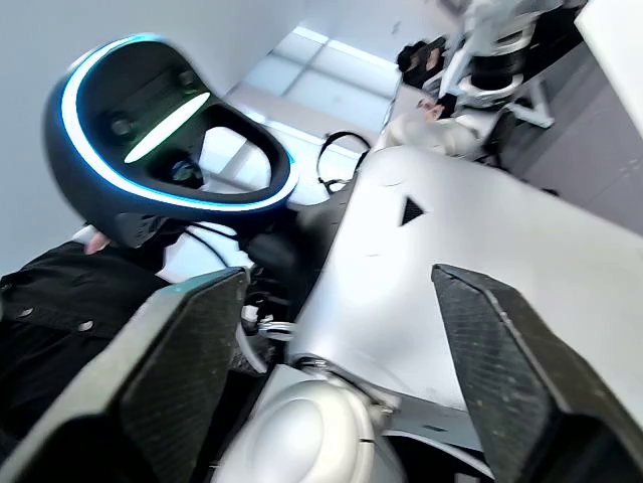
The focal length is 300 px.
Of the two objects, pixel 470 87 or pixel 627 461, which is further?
pixel 470 87

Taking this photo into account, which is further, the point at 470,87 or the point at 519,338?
the point at 470,87

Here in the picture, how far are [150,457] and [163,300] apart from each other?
3.4 cm

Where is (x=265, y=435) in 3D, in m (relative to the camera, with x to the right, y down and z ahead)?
(-0.040, 0.105, 0.179)

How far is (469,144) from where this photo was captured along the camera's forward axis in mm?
446

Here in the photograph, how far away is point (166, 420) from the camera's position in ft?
0.22

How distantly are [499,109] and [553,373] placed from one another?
1.722 feet

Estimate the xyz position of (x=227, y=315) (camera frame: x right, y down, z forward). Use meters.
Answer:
(-0.031, 0.017, 0.087)

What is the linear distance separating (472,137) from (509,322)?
18.08 inches

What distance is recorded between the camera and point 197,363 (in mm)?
74

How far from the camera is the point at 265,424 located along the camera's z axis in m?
0.18

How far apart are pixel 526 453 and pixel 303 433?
140 millimetres

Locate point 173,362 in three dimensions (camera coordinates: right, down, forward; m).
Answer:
(-0.035, 0.023, 0.067)

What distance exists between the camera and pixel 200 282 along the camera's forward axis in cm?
7.9

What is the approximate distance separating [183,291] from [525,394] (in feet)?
0.24

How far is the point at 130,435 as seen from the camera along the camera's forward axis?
0.203 ft

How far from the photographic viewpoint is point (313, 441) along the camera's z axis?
0.17 m

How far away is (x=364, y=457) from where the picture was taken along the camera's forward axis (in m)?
0.17

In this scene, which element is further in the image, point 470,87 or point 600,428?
point 470,87

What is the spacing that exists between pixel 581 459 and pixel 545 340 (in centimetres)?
2.6

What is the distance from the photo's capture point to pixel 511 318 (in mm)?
61
